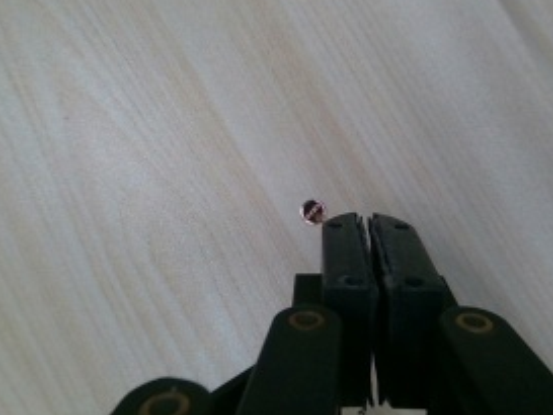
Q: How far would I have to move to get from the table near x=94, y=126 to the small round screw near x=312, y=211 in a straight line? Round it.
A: ~7 centimetres.
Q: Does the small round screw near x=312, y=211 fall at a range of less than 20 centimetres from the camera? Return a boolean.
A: True
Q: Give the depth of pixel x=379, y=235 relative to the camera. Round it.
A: ~9 centimetres.
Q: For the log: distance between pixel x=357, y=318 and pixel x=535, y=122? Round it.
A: ~9 centimetres.
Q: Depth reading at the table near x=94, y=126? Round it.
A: ~14 centimetres.
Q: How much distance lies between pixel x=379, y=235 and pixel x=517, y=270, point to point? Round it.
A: ~6 centimetres.
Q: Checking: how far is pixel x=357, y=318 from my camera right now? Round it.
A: ~8 centimetres.
